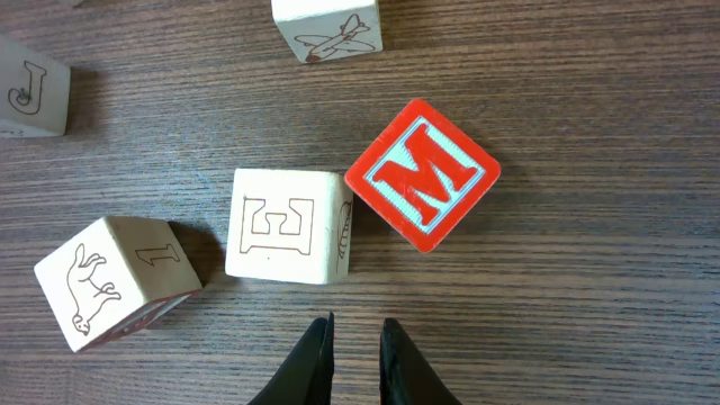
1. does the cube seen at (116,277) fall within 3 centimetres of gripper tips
No
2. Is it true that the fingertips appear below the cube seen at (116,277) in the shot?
Yes
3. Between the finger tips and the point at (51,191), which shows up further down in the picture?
The finger tips
